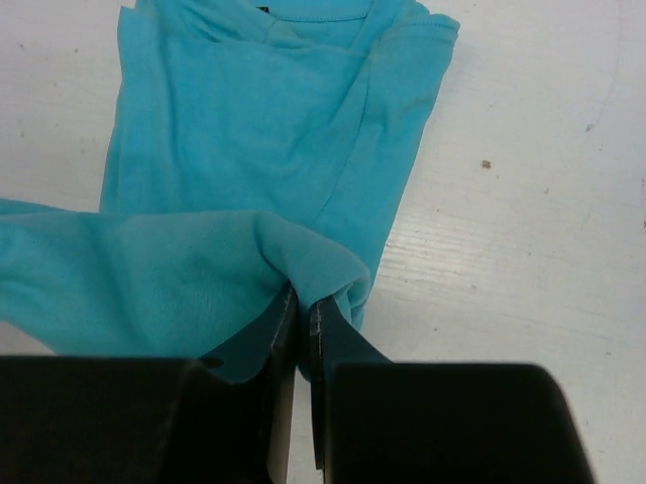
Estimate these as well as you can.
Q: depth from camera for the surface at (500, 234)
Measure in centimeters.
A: 26.1 cm
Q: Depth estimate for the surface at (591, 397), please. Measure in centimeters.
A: 3.3 cm
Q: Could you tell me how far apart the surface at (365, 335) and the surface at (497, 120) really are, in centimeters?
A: 16.8 cm
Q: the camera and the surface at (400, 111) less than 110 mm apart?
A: no
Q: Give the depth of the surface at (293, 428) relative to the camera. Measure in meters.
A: 0.260 m
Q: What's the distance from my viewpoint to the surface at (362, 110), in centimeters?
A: 24.3 cm
